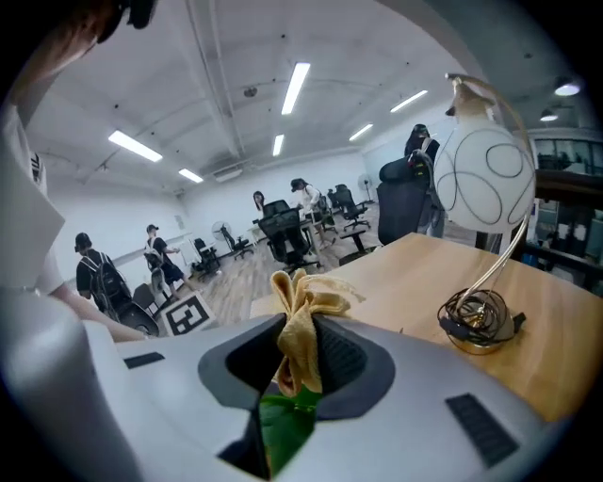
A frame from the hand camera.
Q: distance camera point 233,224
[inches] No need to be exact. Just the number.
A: 192
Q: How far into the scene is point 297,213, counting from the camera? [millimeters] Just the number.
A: 1682
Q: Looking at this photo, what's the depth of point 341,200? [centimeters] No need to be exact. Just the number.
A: 303
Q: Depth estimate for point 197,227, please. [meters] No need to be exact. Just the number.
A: 4.62
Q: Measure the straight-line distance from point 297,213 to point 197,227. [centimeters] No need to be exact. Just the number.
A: 482
